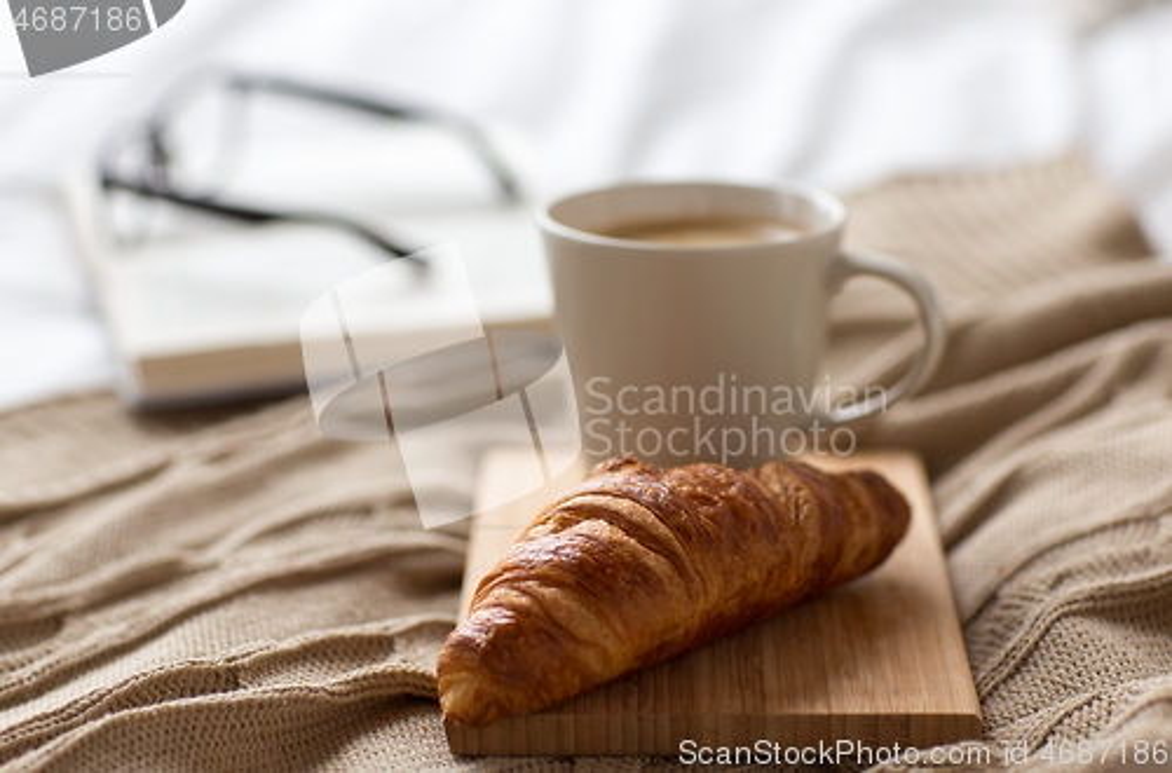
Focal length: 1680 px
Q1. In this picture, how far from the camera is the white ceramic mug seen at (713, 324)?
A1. 46.8 cm

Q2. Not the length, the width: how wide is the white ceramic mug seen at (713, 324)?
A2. 7.8 cm

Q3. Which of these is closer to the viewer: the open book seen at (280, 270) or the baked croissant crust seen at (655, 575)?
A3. the baked croissant crust

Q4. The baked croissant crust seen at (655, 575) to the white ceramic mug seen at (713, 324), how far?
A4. 9.1 cm

